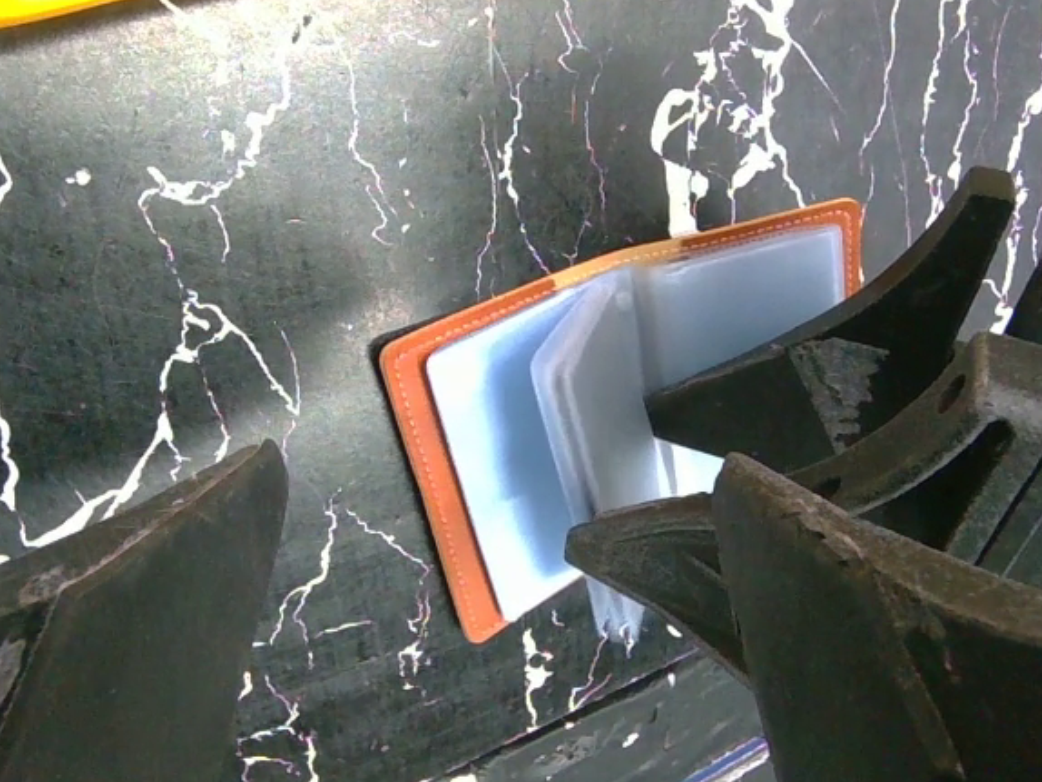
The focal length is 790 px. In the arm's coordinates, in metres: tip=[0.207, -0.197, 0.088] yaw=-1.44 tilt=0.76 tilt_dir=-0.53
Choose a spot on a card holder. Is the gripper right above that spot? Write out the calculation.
Card holder: pixel (521, 378)
Going straight down, the gripper lands at: (357, 363)
Error right in the picture ≈ 0.048 m
Error up in the picture ≈ -0.010 m
Picture right, in the arm's axes = (cos(yaw), sin(yaw)) = (cos(-1.44), sin(-1.44)) = (0.130, -0.991)
Picture up, in the arm's axes = (-sin(yaw), cos(yaw)) = (0.991, 0.130)
Move = error right * picture right + error up * picture up = 0.048 * (0.130, -0.991) + (-0.010) * (0.991, 0.130) = (-0.004, -0.049) m
Goal = tip + move = (0.207, -0.197) + (-0.004, -0.049) = (0.203, -0.246) m
Distance to move = sqrt((-0.004)^2 + (-0.049)^2) = 0.049 m
Lined up (within 0.02 m)? 0.049 >= 0.02, so no
